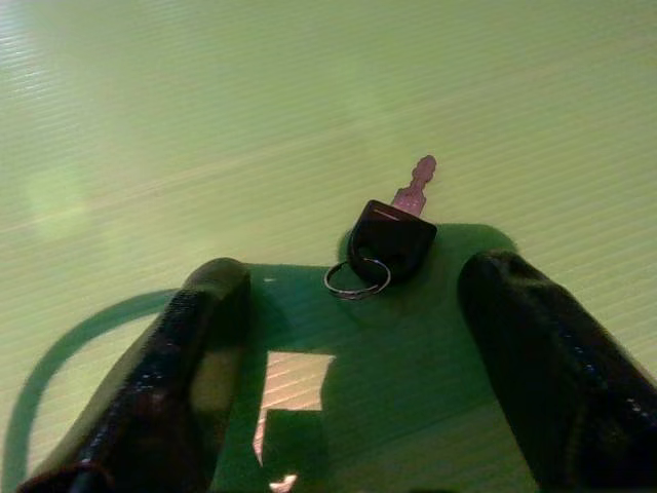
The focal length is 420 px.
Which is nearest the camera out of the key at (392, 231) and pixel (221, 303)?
pixel (221, 303)
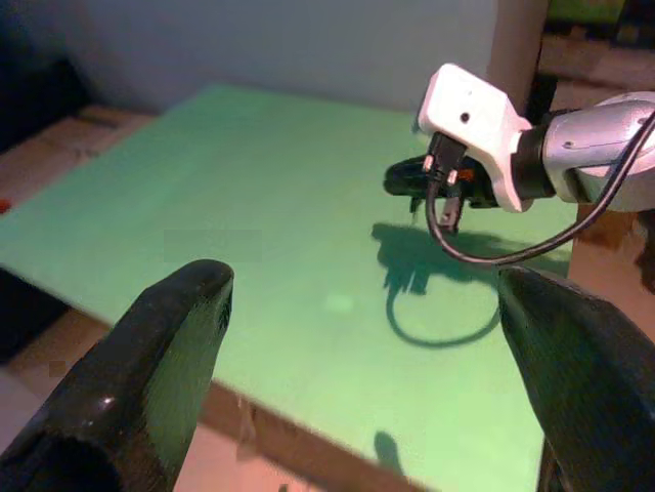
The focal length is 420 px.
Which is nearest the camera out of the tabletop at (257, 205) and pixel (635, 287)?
tabletop at (257, 205)
